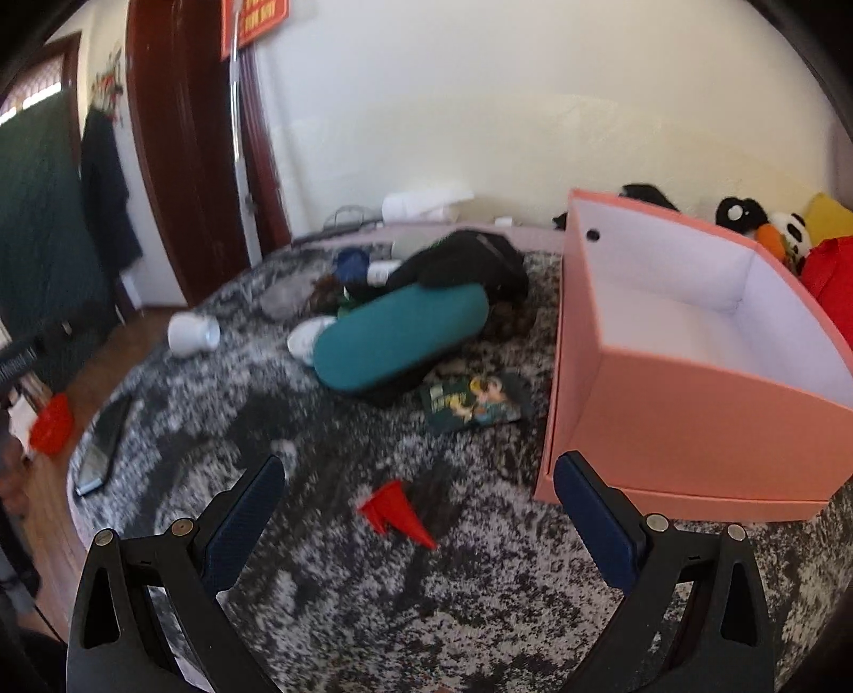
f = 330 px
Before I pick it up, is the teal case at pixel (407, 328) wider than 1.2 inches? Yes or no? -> Yes
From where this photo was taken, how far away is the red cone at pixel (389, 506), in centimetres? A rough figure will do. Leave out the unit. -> 19
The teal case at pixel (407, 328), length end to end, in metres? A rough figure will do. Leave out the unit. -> 0.16
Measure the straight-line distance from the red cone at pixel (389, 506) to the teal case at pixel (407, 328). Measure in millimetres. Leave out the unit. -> 142
